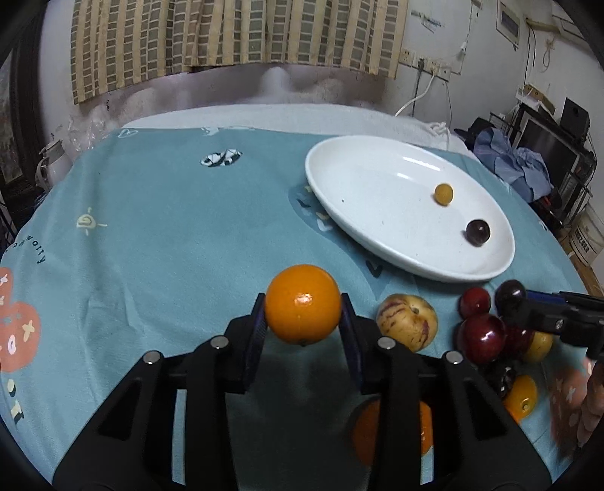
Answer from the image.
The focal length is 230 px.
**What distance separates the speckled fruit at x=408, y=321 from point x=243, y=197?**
Straight line: 18.0 cm.

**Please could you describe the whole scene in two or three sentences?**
A black gripper is holding a round orange fruit above a teal printed cloth. To the right, a white oval dish holds two small round items, and a group of mixed fruit lies in front of it. A patterned curtain hangs on the pale wall behind, with assorted household items at the right.

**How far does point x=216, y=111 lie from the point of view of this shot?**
44.3 cm from the camera.

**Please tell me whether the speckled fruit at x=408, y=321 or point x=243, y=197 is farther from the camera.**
Point x=243, y=197.

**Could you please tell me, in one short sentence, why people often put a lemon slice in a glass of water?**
A lemon slice gives the water a fresh, slightly tangy flavour.

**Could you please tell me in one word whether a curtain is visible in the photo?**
Yes

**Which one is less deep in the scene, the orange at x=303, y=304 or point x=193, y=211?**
That's the orange at x=303, y=304.

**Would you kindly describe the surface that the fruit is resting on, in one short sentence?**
The fruit is on a surface covered with a teal cloth that has printed designs on it.

